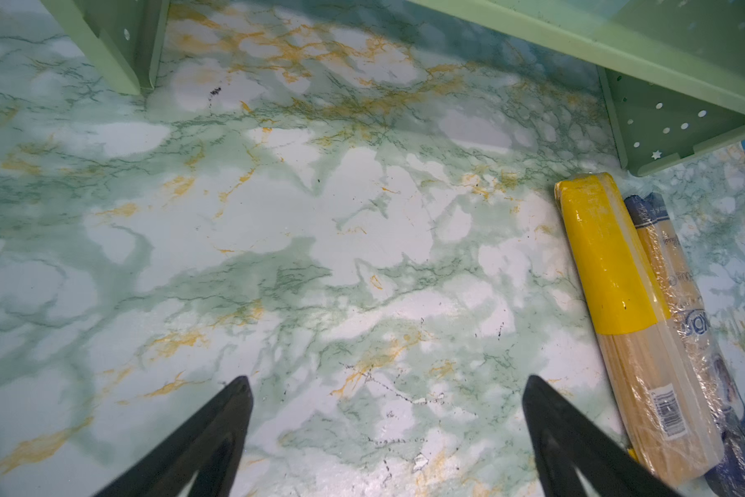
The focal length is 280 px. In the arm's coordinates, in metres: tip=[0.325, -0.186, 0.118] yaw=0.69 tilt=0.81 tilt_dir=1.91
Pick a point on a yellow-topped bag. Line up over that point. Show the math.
Yellow-topped bag: at (673, 432)
Where the gripper would land: (330, 353)
Gap right in the picture ≈ 0.284 m
Gap up in the picture ≈ -0.067 m
Picture right, in the arm's axes = (cos(yaw), sin(yaw)) = (cos(0.69), sin(0.69)) = (0.771, 0.637)
Picture up, in the arm's axes = (-sin(yaw), cos(yaw)) = (-0.637, 0.771)
Move = gap right × picture right + gap up × picture up = 0.284 × (0.771, 0.637) + (-0.067) × (-0.637, 0.771) = (0.262, 0.129) m
Target = tip + move = (0.325, -0.186) + (0.262, 0.129) = (0.587, -0.057) m
Length of the move = √(0.262² + 0.129²) = 0.292 m
Lined up before the move (within 0.02 m)? 0.292 ≥ 0.02, so no
